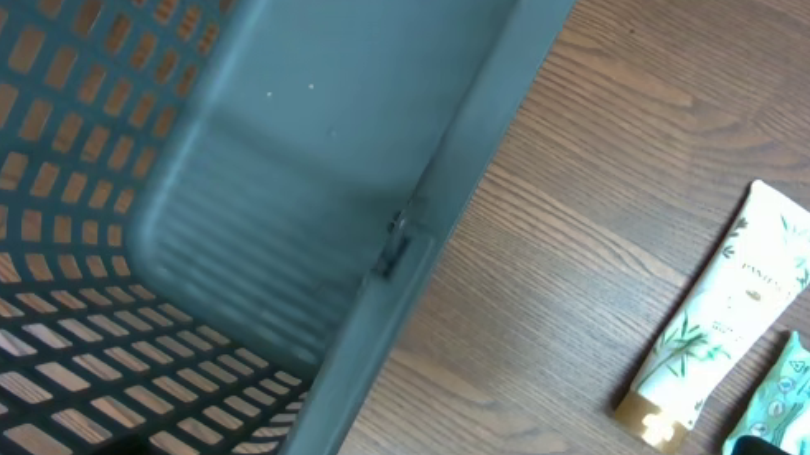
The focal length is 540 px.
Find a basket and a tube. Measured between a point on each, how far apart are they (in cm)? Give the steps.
Basket: at (202, 144), depth: about 43.6 cm
Tube: at (781, 244), depth: about 38.4 cm
Gap across the image: about 44.8 cm
Depth gap = 43.6 - 38.4 = 5.2 cm
Total distance = sqrt(gap across the image^2 + depth gap^2) = sqrt(44.8^2 + 5.2^2) = 45.1 cm
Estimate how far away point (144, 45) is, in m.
0.367
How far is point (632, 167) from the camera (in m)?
0.423
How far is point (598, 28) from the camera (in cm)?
43.0
